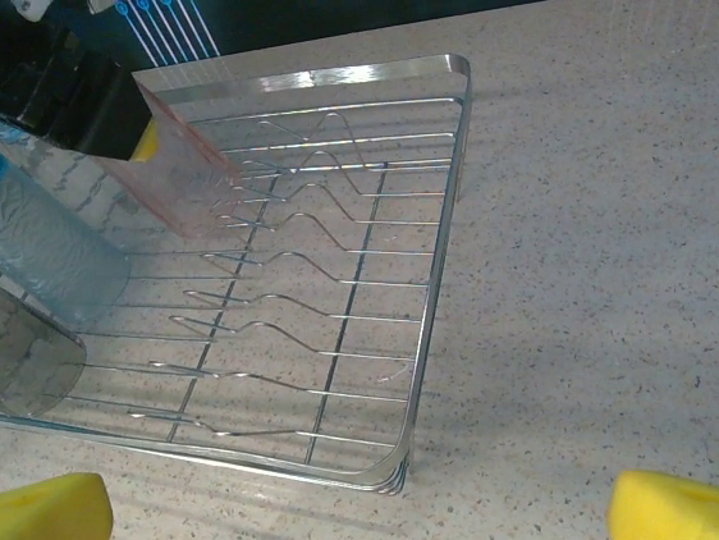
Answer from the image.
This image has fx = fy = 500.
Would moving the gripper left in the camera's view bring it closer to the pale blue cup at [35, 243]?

yes

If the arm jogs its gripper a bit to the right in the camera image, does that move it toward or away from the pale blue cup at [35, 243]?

away from

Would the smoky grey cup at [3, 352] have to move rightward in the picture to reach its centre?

yes

